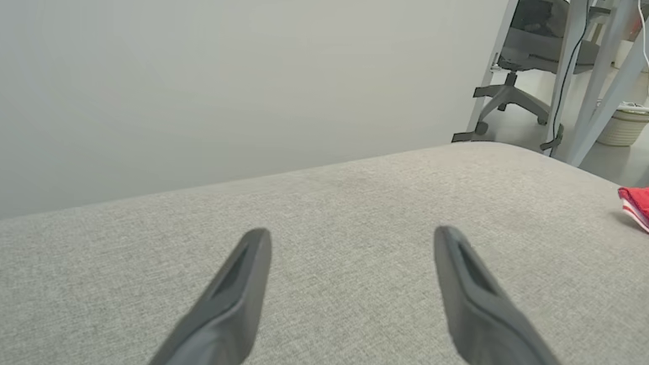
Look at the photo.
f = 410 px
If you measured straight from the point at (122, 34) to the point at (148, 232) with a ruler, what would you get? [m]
About 0.259 m.
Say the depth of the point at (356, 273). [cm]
About 23.3 cm.
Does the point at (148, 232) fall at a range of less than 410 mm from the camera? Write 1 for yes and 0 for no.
1
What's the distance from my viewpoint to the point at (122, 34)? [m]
About 0.410 m.
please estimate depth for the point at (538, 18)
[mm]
About 1443 mm.
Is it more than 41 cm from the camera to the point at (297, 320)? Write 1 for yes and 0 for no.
0
